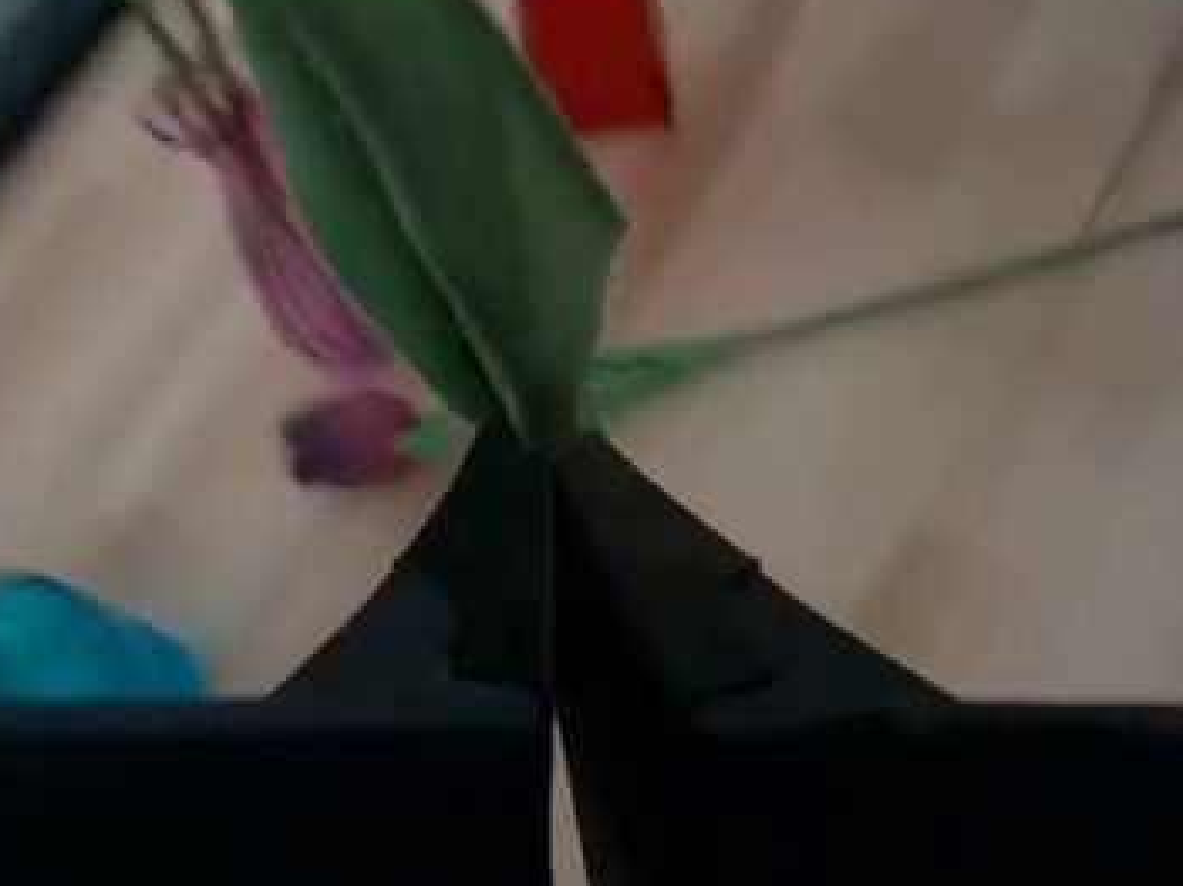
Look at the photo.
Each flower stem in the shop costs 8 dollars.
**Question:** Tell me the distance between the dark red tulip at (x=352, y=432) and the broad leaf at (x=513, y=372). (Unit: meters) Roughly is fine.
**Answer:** 0.27 m.

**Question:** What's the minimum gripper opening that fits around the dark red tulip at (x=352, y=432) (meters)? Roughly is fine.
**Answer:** 0.04 m.

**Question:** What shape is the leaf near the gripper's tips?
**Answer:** Broad, narrowing toward the gripper

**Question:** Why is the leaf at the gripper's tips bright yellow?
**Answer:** It isn't yellow; it's green.

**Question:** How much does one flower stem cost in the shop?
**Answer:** One flower stem costs 8 dollars.

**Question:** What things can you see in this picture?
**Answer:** Gripper, leaf, flower, pink strands, red object, blue object

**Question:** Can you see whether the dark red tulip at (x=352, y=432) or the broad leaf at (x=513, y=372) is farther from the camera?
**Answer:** The dark red tulip.

